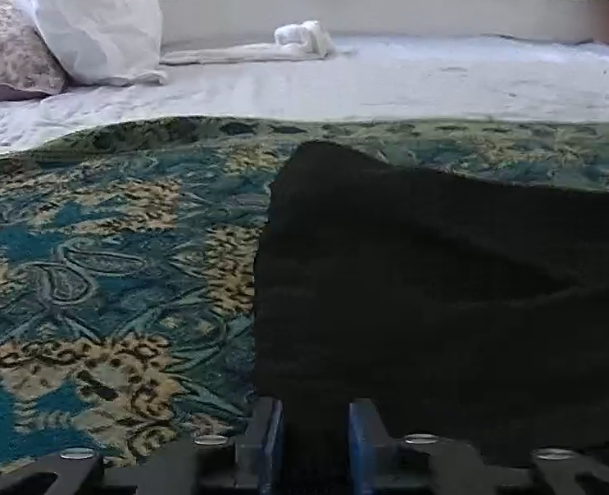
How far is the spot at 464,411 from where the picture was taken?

about 19.5 cm

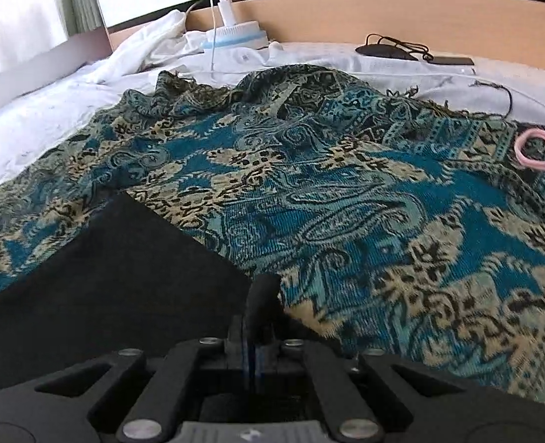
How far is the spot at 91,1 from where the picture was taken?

about 124.1 cm

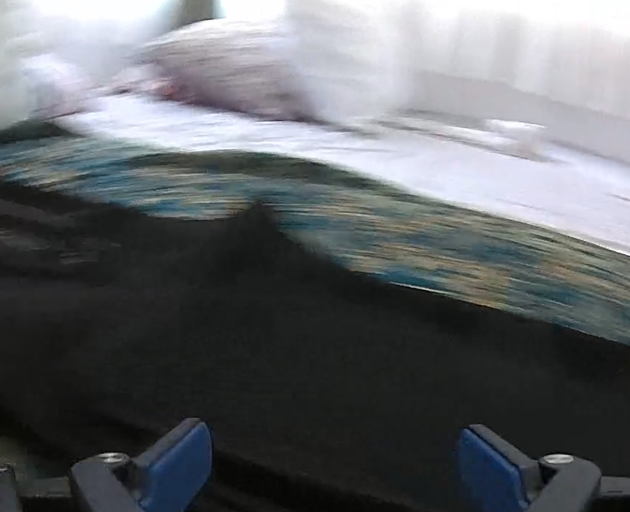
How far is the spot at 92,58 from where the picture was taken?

about 162.8 cm

